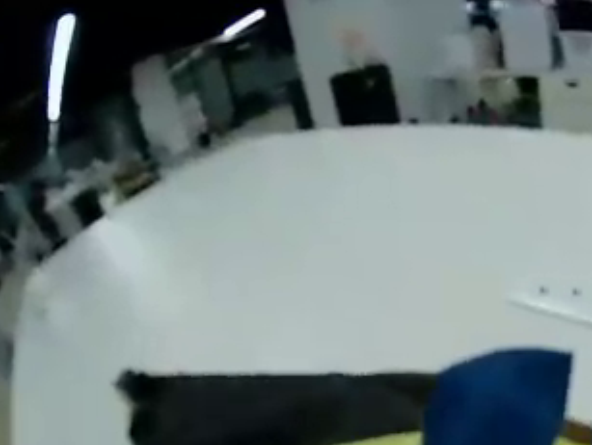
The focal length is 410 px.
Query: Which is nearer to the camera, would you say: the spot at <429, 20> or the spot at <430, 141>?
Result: the spot at <430, 141>
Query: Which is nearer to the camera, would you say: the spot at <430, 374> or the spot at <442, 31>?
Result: the spot at <430, 374>
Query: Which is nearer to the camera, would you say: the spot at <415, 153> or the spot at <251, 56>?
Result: the spot at <415, 153>
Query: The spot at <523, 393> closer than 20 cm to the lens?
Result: yes
